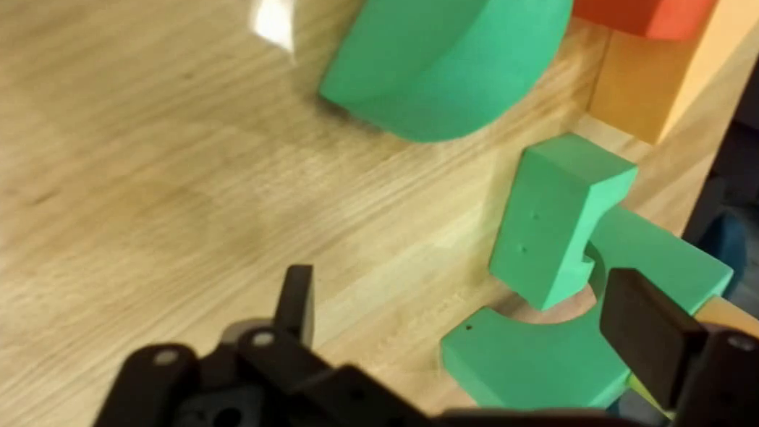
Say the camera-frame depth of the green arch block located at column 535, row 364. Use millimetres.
About 277 mm.

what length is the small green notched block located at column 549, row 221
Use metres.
close to 0.083 m

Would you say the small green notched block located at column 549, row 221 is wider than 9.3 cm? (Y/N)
N

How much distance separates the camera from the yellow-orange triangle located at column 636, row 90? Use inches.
Around 9.2 in.

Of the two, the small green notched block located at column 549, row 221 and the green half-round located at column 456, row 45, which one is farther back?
That's the small green notched block.

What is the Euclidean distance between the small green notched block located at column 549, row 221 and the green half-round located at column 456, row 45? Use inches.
5.4 in or so.

